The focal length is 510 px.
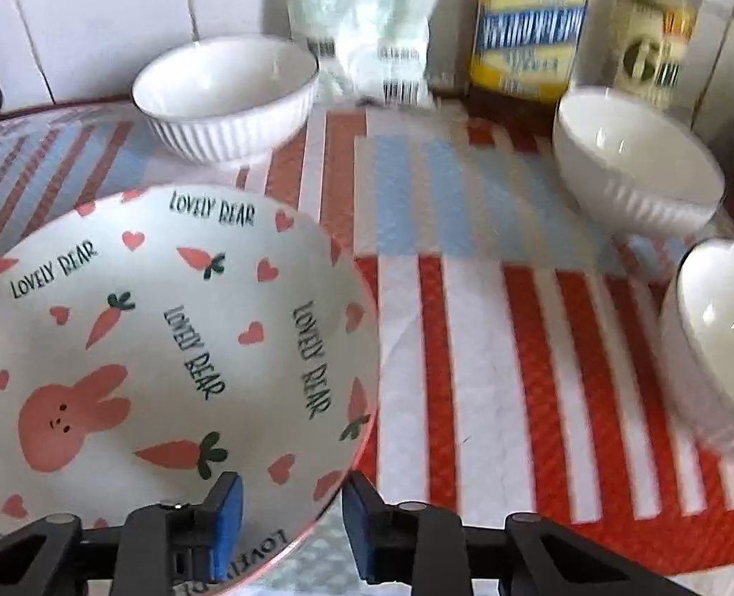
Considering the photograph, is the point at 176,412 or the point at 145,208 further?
the point at 145,208

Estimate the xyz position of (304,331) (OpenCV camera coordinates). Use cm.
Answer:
(-2.3, 1.2, 18.9)

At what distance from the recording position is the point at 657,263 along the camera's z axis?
0.969ft

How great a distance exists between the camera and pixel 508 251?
0.942ft

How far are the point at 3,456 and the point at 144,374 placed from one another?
0.232 feet

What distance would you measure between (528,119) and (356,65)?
0.13m

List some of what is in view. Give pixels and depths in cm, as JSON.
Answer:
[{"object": "plastic bag", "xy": [367, 24], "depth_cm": 32.8}, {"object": "white plate", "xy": [159, 372], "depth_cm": 19.1}]

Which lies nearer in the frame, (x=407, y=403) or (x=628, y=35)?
(x=407, y=403)

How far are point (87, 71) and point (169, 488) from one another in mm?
388

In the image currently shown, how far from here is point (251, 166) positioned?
32.3 cm

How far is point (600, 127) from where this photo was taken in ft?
1.02

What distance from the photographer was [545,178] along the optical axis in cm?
33.6

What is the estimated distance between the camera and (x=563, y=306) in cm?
26.6

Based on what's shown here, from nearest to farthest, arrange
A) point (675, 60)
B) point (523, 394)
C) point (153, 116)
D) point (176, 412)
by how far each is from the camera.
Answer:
point (176, 412)
point (523, 394)
point (153, 116)
point (675, 60)

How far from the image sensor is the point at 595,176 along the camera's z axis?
262 mm

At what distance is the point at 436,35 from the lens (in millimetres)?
367

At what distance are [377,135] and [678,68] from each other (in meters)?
0.24

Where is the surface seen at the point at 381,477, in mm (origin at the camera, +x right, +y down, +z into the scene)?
(7, 73, 203)
